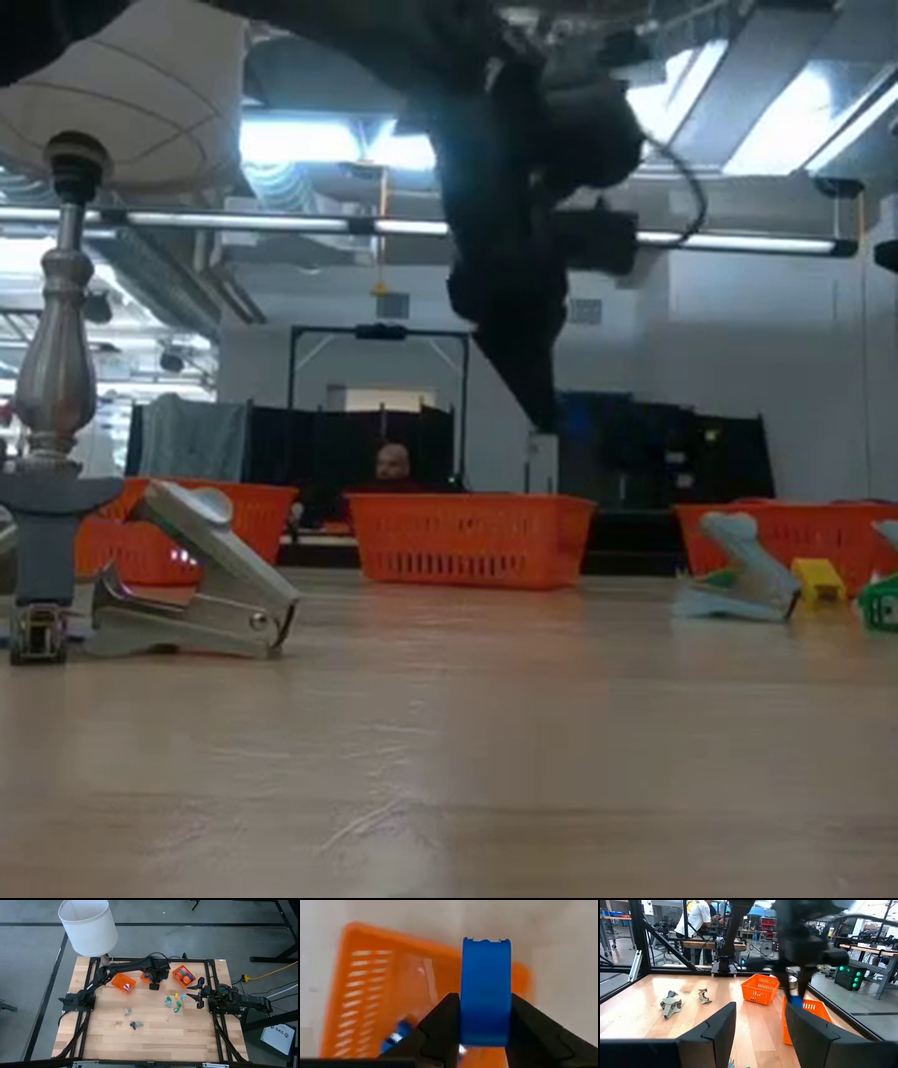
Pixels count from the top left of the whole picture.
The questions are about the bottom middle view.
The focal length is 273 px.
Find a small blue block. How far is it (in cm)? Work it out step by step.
Location: (486, 993)
Endpoints: (485, 939), (485, 1046)
Size in pixels = 1046 - 939 = 107 px
True size ≈ 3.5 cm
Distance from the camera = focal length * true size / size in pixels = 273 * 3.5 / 107 = 8.9 cm
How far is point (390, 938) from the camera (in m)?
0.158
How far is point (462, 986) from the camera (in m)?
0.089
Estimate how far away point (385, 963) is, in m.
0.210
